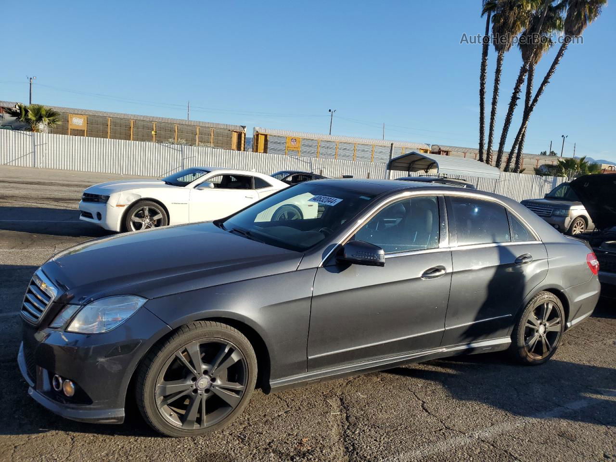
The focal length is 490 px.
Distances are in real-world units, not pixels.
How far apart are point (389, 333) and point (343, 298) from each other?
0.52m

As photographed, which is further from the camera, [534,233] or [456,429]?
[534,233]

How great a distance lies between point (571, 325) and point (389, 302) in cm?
238

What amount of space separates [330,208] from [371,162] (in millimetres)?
28883

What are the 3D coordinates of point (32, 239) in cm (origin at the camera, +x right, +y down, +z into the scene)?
(-470, 15, 836)

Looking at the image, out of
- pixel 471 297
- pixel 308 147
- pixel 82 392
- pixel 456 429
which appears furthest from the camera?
pixel 308 147

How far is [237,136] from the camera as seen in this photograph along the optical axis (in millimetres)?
36938

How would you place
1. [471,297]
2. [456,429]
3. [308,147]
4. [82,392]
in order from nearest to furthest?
1. [82,392]
2. [456,429]
3. [471,297]
4. [308,147]

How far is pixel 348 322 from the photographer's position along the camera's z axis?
338 cm

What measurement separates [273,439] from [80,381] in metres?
1.18

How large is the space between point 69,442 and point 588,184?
265 inches

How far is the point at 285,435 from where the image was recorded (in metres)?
3.08

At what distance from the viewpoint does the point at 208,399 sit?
306 centimetres

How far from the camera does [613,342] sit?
17.7 feet

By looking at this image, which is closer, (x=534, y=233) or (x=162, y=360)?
(x=162, y=360)

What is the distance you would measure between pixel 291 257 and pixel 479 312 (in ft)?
5.81

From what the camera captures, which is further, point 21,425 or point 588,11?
point 588,11

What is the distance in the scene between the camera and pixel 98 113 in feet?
139

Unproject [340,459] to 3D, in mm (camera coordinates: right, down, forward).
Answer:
(193, 1343, 2883)

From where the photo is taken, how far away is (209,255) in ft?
10.8

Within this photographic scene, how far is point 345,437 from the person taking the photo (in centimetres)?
312

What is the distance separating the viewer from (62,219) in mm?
10844

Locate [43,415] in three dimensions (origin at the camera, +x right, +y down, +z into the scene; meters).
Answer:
(-1.65, 1.15, 3.07)
